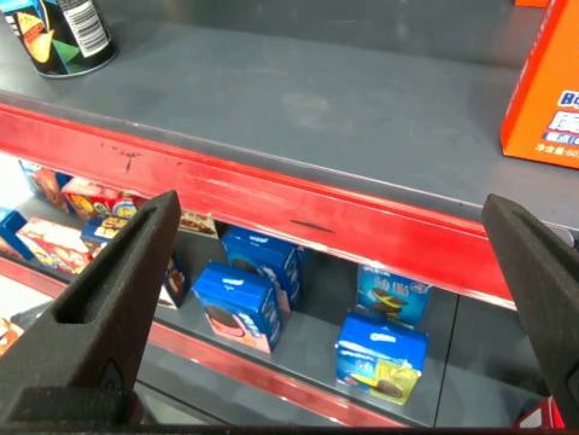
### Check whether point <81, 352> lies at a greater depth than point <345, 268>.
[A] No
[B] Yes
A

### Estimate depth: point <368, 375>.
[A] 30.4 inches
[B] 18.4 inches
B

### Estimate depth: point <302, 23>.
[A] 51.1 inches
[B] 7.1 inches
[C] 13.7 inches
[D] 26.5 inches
C

